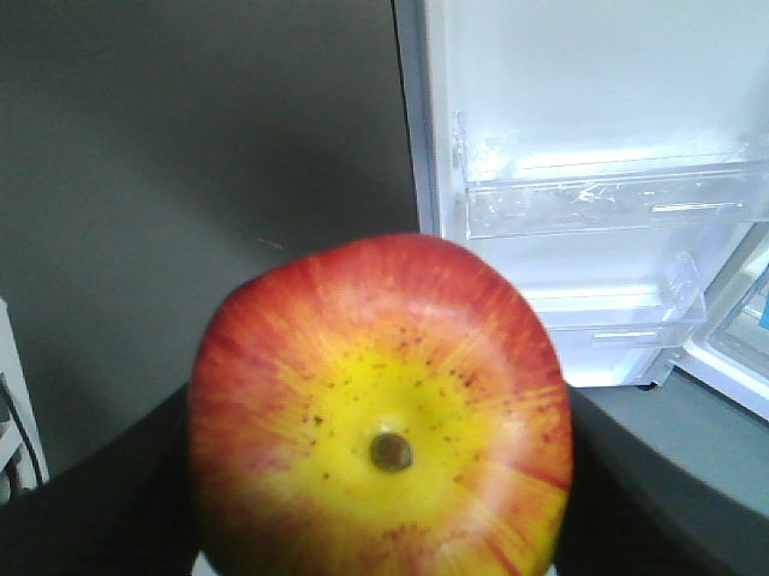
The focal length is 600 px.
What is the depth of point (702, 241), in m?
0.677
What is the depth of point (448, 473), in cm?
8.1
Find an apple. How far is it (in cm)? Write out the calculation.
Pixel: (380, 420)
Edges: (189, 404), (567, 404)
Span in the image = 567 - 189 = 378 px
Physical span ≈ 5.8 cm
Distance from the camera = focal length × physical span / span in the image = 600 × 5.8 / 378 = 9.2 cm
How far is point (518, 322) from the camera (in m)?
0.098
